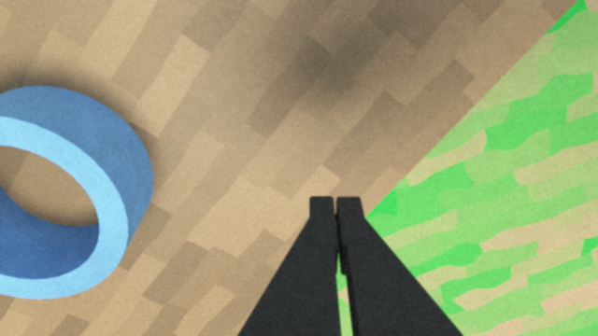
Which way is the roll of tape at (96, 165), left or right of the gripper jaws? Left
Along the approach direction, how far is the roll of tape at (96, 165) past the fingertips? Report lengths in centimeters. 2.7 centimeters
